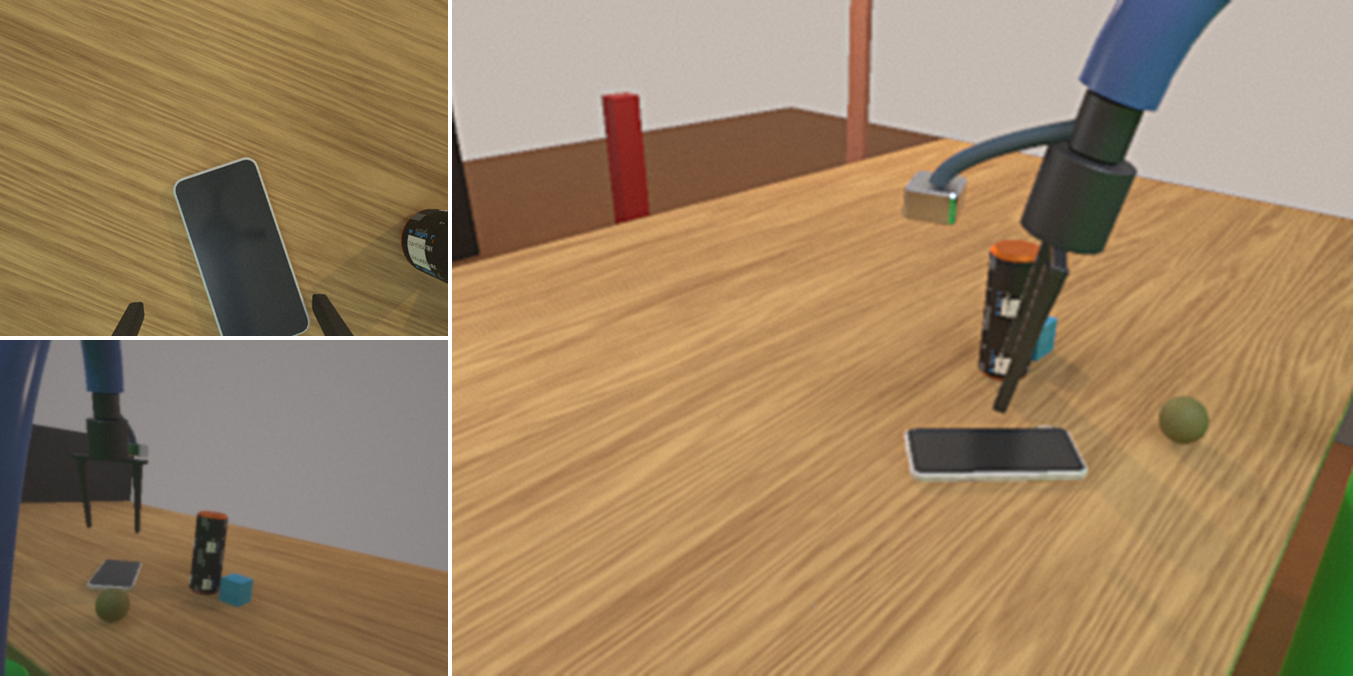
Quick sanity check: the phone @ (240, 251) more than 47 centimeters out from the camera? (Y/N)
N
what is distance of the spot at pixel (410, 139) to the camera
Use centimetres. Round it.
approx. 22 centimeters
Let me know the depth of the spot at pixel (77, 212). Use centimetres. Round it.
approx. 21 centimeters
I want to know how far the spot at pixel (145, 259) is from the camera. Use centimetres. Round it.
approx. 21 centimeters
Judging from the image, how far is the spot at pixel (126, 23) from the spot at pixel (145, 259)? Use centimetres. Round it.
approx. 20 centimeters
